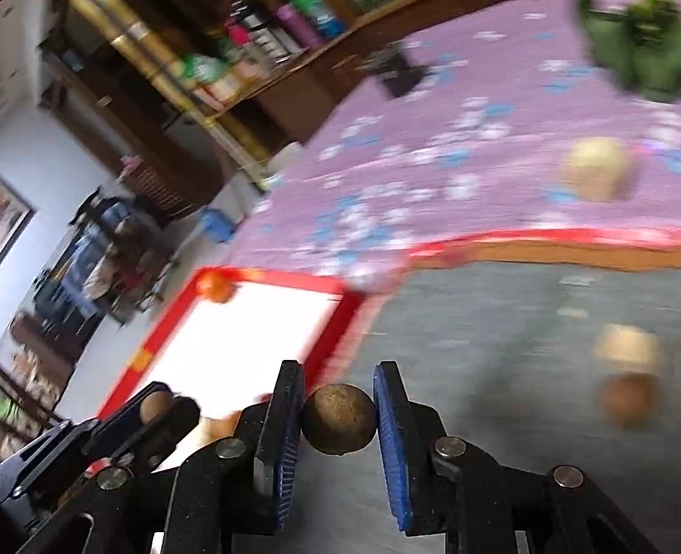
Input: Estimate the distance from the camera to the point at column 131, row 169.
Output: 4.0 metres
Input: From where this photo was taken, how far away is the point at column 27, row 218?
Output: 3.8 metres
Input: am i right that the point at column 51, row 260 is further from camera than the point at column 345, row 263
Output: yes
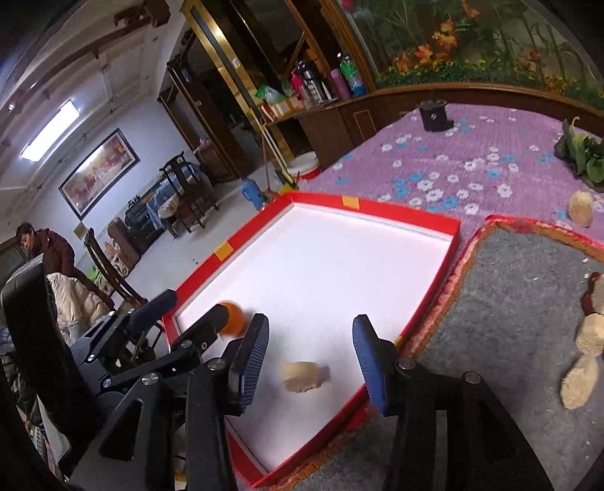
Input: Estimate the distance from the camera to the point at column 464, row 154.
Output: 0.3 metres
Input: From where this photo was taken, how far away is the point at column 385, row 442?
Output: 0.1 metres
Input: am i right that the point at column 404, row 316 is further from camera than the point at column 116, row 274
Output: no
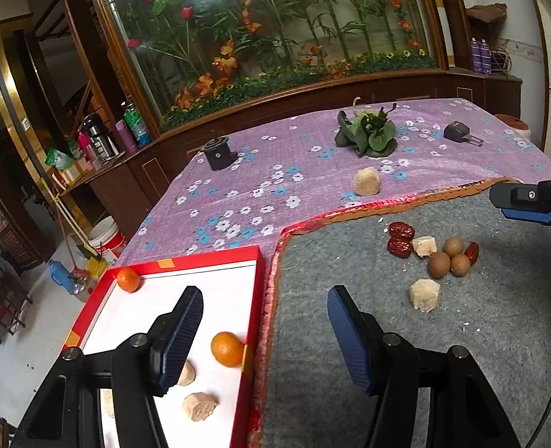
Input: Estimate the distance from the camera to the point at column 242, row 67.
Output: 1.2 metres
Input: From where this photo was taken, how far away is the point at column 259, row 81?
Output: 1.2 metres
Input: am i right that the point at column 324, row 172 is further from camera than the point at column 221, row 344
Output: yes
